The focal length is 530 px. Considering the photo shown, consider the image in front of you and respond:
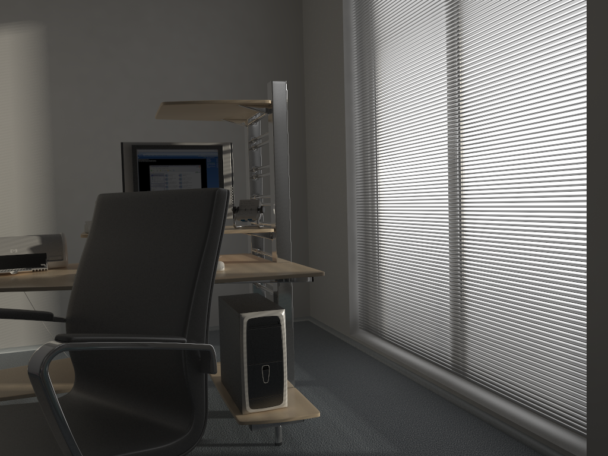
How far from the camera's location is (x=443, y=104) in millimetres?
2913

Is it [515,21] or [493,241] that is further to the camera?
[493,241]

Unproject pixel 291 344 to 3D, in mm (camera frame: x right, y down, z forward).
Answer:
(-57, 548, 2472)

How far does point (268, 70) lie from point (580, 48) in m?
2.78

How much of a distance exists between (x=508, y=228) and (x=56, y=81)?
127 inches

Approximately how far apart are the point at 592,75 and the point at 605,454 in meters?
1.30

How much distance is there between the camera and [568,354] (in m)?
2.05

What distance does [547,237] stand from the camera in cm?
210

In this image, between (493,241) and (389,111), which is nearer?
(493,241)

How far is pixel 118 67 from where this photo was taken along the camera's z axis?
392cm

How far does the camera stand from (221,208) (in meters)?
1.25

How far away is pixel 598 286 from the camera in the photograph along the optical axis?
1814 millimetres

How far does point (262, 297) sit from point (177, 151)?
0.80m

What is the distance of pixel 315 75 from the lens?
13.7ft

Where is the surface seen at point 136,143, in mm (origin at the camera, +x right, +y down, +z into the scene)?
(-784, -397, 2469)

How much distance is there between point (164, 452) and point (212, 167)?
5.37 ft

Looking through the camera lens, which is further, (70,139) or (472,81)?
(70,139)

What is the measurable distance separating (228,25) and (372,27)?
1351 millimetres

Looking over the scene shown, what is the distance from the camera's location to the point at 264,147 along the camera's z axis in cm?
432

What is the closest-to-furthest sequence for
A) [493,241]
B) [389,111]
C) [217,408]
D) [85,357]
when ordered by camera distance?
1. [85,357]
2. [493,241]
3. [217,408]
4. [389,111]

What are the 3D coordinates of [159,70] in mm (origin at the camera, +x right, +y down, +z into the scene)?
(-1104, -1204, 4021)

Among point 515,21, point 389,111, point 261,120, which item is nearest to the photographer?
point 515,21

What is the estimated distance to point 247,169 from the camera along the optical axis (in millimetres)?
2870
